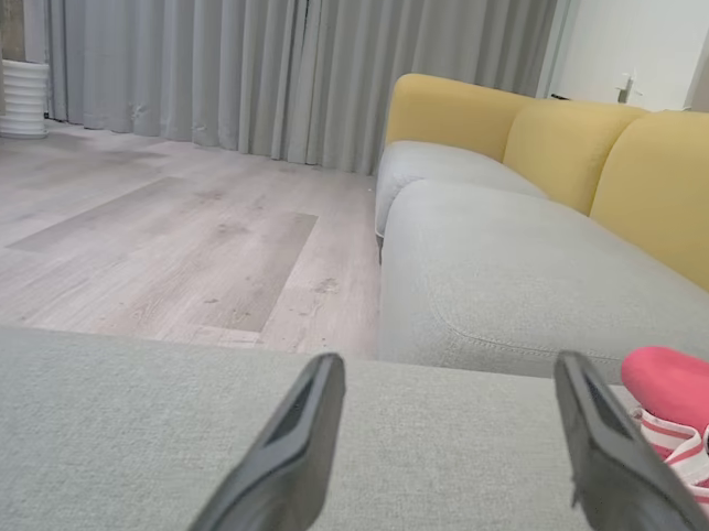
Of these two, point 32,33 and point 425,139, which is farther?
point 32,33

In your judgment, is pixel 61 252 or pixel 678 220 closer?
pixel 678 220

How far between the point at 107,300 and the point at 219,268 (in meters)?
0.358

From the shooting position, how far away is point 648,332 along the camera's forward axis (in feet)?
2.048

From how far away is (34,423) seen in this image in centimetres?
30.4

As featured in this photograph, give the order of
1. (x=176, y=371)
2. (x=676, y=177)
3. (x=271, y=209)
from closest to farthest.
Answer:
(x=176, y=371) → (x=676, y=177) → (x=271, y=209)

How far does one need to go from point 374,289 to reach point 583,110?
0.958 m

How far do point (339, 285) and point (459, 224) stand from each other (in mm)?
662

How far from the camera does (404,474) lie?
0.914 ft

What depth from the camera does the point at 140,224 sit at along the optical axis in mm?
1906

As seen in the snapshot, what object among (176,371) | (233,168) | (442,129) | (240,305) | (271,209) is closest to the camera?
(176,371)

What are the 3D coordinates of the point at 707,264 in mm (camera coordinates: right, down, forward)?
(687, -7, 966)

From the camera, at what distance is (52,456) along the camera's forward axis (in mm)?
277

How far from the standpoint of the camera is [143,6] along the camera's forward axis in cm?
341.8

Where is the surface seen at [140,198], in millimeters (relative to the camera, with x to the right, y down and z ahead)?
(-781, -238, 2199)

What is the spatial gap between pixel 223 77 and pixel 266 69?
25.8 centimetres

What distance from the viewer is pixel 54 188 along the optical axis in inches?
84.78

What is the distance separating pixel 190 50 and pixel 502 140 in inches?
76.80

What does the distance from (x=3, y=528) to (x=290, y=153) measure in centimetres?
347.9

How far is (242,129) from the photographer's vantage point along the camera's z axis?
3587 millimetres

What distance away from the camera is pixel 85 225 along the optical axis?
5.968 feet

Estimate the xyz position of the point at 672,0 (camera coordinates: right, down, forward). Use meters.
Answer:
(1.143, -0.969, 1.885)

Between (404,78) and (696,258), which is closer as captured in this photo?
(696,258)
